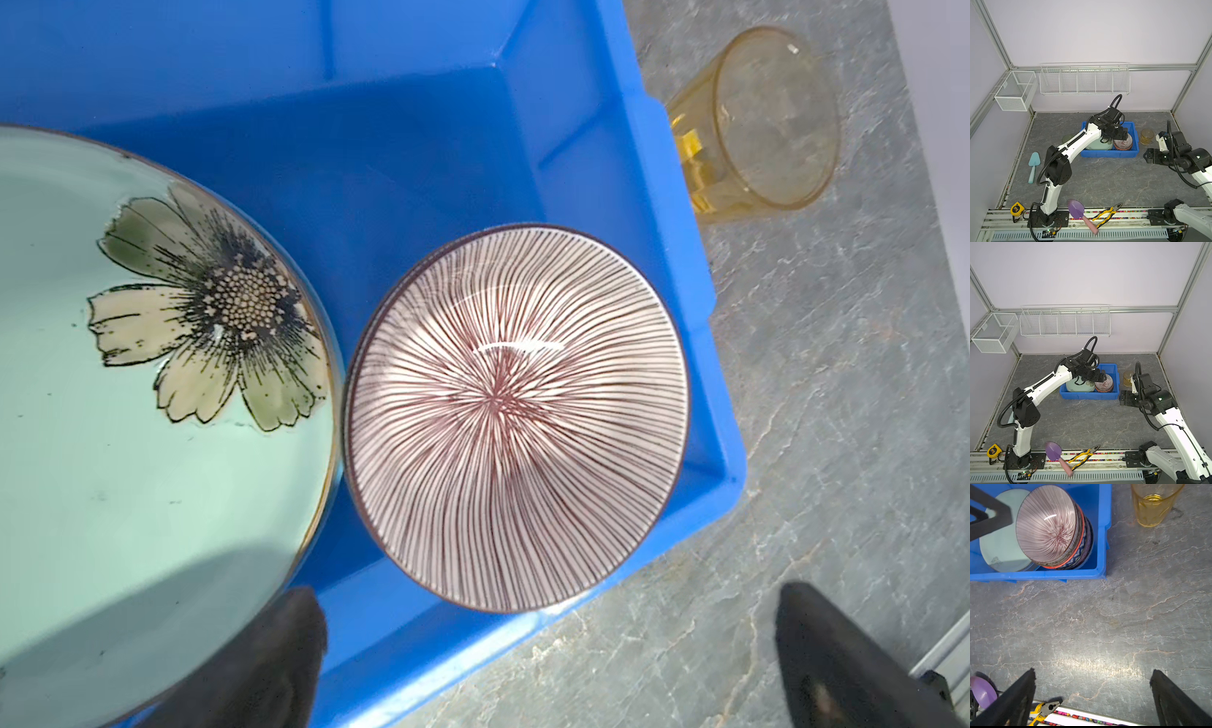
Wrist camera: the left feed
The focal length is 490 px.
### Determine if the plate seen at column 16, row 437 is positioned left of the end effector.
yes

### How far in front of the end effector tip, along its axis, is the plate seen at column 16, row 437?
84 millimetres

### tool tip to the bowls seen at column 516, row 418, distance please
111 millimetres

